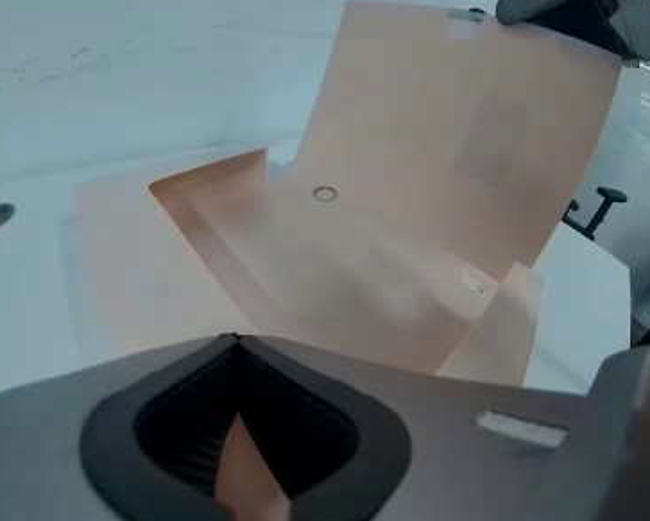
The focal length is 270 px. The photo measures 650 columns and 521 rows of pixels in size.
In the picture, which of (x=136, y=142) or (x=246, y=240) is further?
(x=136, y=142)

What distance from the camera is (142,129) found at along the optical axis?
32.2 cm

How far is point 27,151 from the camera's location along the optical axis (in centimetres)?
21.3

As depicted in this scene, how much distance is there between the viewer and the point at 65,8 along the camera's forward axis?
0.140 m

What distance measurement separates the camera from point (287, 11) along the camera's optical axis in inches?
13.86

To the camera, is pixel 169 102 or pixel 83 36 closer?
pixel 83 36

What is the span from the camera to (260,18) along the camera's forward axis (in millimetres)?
332

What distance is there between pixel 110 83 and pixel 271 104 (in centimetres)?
29.3

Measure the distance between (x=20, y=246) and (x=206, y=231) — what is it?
0.667ft

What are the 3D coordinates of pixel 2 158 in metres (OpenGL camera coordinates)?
(-0.457, 0.128, -0.190)

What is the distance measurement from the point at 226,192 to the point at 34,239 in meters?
0.220

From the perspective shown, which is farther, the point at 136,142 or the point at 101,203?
the point at 136,142

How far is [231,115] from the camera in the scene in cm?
41.1

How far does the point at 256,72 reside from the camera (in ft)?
1.284

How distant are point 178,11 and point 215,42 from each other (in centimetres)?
7.8

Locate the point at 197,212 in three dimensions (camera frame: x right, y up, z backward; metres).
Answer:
(-0.127, 0.047, -0.247)

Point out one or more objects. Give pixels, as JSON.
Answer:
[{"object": "lifted cover", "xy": [455, 165]}]

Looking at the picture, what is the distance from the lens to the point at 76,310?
152 millimetres
